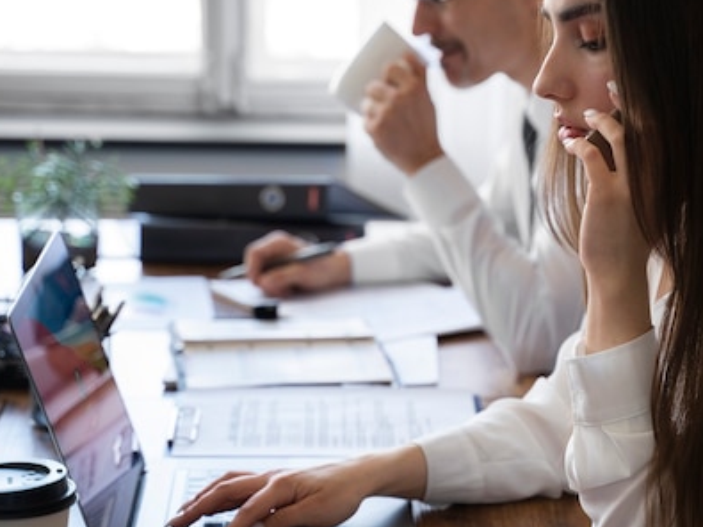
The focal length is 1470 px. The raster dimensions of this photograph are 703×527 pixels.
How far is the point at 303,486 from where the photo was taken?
1.28 meters

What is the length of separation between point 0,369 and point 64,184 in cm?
48

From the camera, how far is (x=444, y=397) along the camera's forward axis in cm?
169

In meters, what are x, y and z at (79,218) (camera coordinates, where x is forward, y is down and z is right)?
(2.14, -0.07, -0.39)

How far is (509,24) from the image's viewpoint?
208 centimetres

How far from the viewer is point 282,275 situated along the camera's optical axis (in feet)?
7.21

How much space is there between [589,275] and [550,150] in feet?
0.93

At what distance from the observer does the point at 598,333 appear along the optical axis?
119 cm

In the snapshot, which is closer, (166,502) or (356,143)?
(166,502)

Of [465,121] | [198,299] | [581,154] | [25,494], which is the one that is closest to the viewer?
[25,494]

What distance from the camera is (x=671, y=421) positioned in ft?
3.74

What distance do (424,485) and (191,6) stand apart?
8.56 feet

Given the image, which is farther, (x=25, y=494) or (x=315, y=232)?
(x=315, y=232)

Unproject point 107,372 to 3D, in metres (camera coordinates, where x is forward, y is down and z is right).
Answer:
(1.43, 0.11, -0.24)

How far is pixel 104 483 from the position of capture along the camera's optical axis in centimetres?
128

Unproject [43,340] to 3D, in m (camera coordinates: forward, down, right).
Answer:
(1.22, 0.06, -0.25)

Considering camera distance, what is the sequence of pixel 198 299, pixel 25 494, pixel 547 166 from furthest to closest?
pixel 198 299
pixel 547 166
pixel 25 494

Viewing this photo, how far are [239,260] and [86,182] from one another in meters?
0.36

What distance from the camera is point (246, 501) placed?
1267 mm

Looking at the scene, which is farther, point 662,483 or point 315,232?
point 315,232

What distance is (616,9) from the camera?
116 centimetres

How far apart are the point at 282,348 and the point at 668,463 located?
2.80 ft

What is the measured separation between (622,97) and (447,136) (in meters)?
2.20
